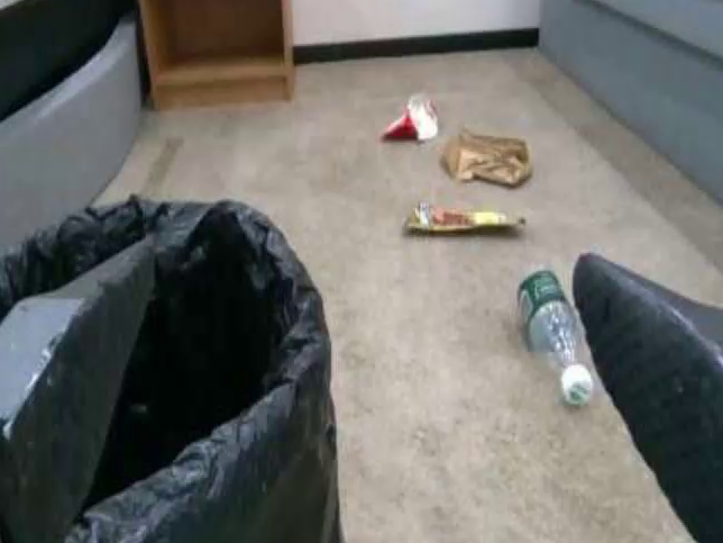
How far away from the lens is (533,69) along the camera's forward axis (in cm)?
170.8

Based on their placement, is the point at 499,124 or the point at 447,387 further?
the point at 499,124

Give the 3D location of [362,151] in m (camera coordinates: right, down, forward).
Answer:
(-0.001, -0.208, 1.267)

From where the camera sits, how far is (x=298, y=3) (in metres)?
1.77

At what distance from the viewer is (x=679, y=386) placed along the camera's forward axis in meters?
0.10

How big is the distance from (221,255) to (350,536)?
0.27 metres

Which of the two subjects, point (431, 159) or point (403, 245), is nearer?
point (403, 245)

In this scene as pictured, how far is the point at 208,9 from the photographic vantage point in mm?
1681

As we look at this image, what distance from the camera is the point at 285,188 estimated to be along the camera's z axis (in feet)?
3.69

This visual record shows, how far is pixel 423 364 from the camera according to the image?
2.360ft

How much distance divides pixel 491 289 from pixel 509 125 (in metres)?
0.61

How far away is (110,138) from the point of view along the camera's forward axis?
3.817 feet

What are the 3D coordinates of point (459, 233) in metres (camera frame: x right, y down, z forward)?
(0.169, -0.050, 0.971)

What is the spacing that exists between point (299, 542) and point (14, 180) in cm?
81.1

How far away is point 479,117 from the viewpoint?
140.5 cm

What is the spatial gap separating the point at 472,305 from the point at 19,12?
2.854ft
